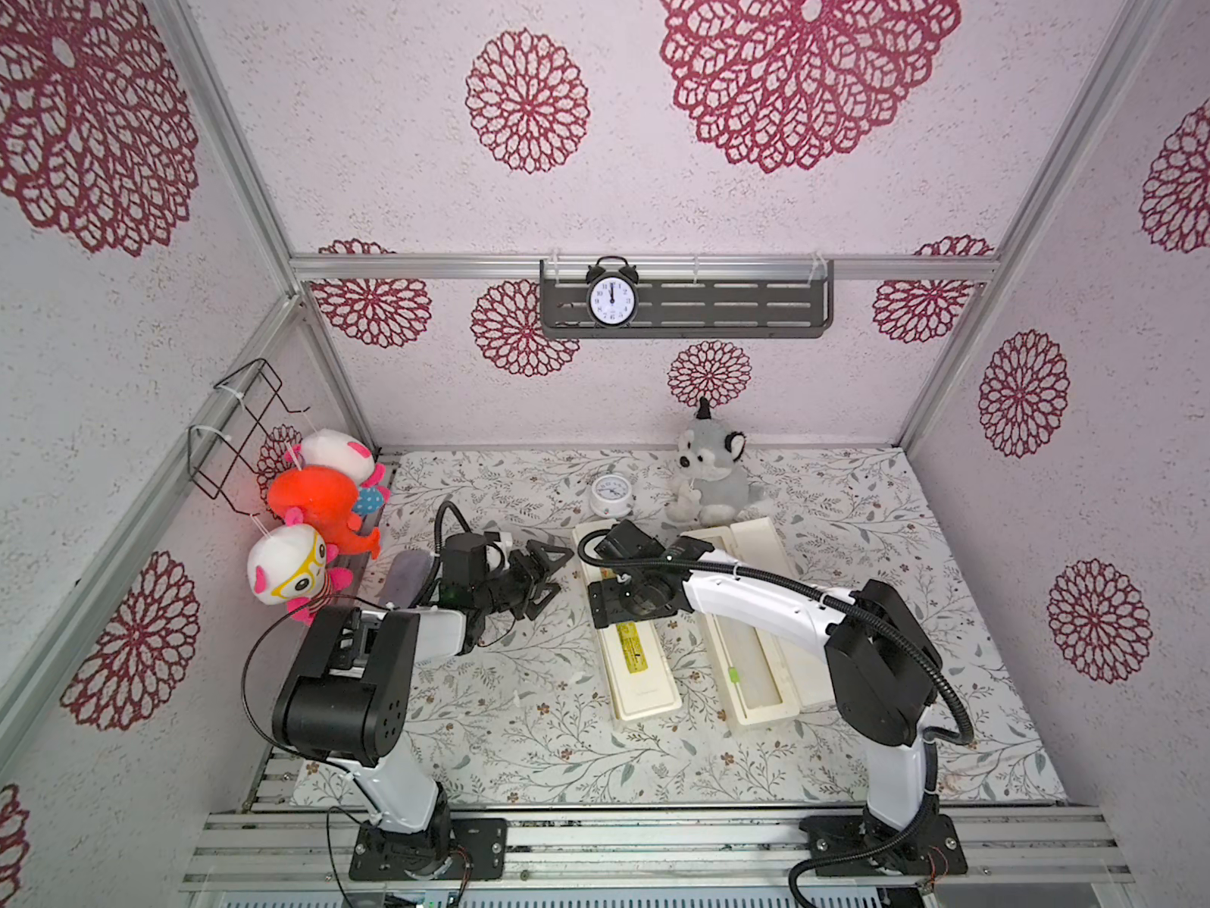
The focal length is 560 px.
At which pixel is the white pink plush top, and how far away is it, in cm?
(339, 451), 96.5 cm
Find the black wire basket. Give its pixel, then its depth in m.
(237, 406), 0.794 m
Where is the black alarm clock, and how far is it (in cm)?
(611, 292), 91.1 cm
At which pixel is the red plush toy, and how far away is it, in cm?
(324, 496), 89.0 cm
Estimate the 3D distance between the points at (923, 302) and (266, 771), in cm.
133.9
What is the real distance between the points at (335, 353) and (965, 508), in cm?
124.9
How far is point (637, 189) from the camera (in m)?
0.87
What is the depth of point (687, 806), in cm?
80.6
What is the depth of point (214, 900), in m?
0.73
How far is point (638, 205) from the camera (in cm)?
88.9
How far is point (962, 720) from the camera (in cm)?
43.4
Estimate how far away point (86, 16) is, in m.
0.60
